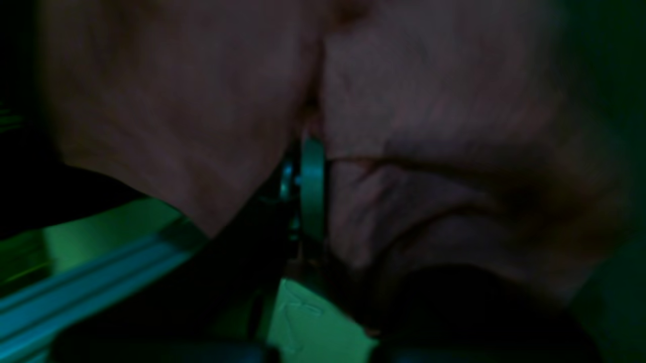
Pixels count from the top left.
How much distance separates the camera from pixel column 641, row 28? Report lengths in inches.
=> 3.4 in.
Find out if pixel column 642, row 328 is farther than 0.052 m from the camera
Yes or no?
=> Yes.
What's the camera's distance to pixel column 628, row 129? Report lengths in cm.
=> 9.4 cm.
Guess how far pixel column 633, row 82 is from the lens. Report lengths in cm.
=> 9.0 cm.
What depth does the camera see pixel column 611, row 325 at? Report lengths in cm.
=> 11.2 cm.
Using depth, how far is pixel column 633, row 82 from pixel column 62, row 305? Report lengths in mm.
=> 384 mm.
